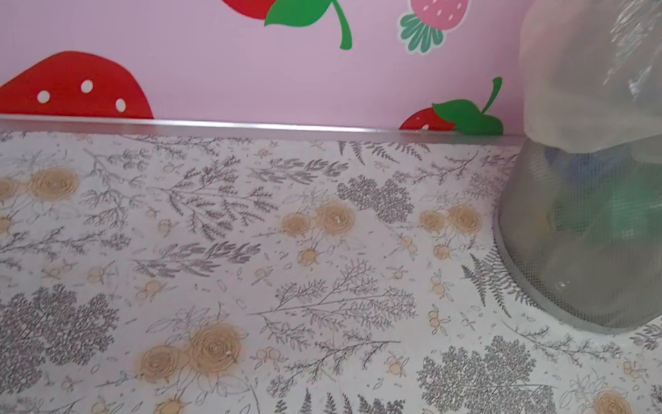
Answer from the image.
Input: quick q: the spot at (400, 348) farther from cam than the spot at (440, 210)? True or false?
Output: False
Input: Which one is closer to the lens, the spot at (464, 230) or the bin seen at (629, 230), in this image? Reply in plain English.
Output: I'd say the bin seen at (629, 230).
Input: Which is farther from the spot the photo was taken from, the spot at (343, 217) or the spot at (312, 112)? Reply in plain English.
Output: My answer is the spot at (312, 112).
